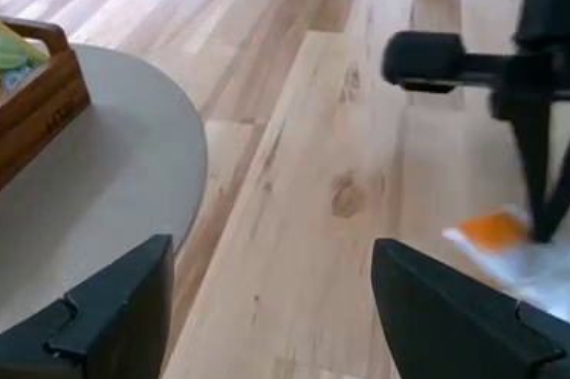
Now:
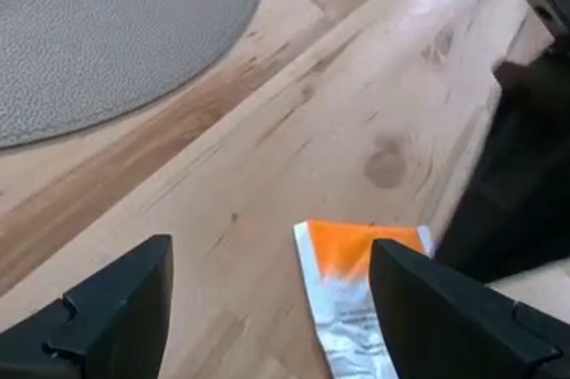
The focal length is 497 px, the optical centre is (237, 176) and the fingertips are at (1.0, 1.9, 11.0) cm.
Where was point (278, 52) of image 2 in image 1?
[235, 174]
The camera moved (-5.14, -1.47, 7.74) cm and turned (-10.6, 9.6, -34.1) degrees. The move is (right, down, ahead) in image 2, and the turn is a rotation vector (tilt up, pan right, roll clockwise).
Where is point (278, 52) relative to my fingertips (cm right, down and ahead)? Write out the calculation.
In image 1: (235, 174)
Lens distortion: small
With the camera's turn undone = (235, 174) rotated by (10.6, -9.6, 34.1) degrees = (184, 60)
Disparity in x = 184 - 278 = -94 px
Pixels from centre = 184 - 237 = -53 px
Depth = (focal length × move right - pixels from centre × move ahead) / disparity = (497 × (-5.14) - (-53) × 7.74) / (-94) = (-2554.58 - (-410.22)) / (-94) = -2144.36 / (-94) = 22.8 cm
Right of the camera = (x - centre x) × depth / focal length = (278 - 237) × 22.8 / 497 = 1.9 cm
Down from the camera = (y - centre y) × depth / focal length = (52 - 176) × 22.8 / 497 = -5.7 cm
From the fingertips = (right, down, depth) - fingertips = (1.9, -5.7, 22.8) - (1.0, 1.9, 11.0) = (0.9, -7.6, 11.8) cm
Would the fingertips close on that exact spot? no
